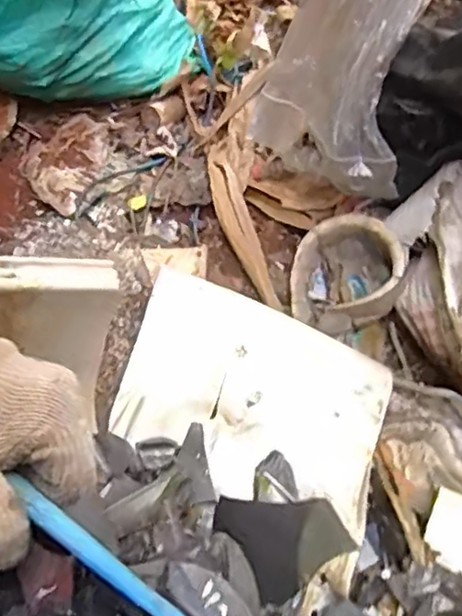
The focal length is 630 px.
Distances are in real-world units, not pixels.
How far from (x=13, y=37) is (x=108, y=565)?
70.6 centimetres

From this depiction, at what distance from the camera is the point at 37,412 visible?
293mm

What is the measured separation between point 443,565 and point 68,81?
0.72m

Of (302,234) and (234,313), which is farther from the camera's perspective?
(302,234)

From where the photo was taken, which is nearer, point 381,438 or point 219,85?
point 381,438

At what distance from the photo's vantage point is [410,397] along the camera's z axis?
2.142 ft

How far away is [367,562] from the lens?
641 mm

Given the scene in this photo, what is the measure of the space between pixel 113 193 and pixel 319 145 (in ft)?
0.95

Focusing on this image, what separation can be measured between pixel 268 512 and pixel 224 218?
1.224 feet

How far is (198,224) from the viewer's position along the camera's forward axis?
2.708 ft

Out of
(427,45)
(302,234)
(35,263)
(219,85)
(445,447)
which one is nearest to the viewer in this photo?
(35,263)

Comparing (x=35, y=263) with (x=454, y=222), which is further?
(x=454, y=222)

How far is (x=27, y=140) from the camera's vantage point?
0.89 metres

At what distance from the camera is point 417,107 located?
23.83 inches

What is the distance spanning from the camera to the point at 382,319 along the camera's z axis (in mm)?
754

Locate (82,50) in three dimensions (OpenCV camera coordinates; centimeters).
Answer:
(-20.8, -36.0, 82.9)

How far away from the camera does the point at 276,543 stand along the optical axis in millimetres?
563

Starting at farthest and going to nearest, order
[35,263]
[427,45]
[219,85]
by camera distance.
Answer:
[219,85] > [427,45] > [35,263]

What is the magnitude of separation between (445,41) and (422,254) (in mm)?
235

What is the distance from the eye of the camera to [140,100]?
88.7 centimetres

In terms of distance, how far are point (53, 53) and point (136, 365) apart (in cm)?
44.7

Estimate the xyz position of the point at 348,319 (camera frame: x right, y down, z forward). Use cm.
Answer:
(13.4, 1.1, 74.3)

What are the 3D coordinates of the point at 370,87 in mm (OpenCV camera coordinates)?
(141, -223, 622)
